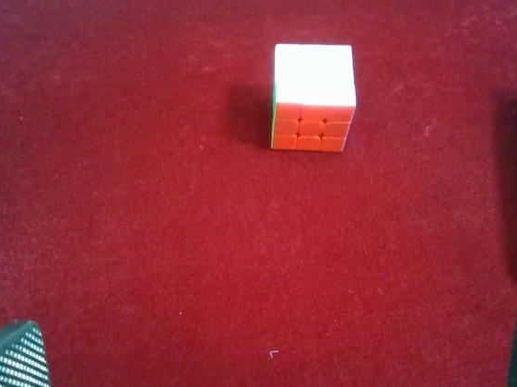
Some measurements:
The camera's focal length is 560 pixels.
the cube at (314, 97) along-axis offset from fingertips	29 cm
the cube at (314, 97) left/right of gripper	right
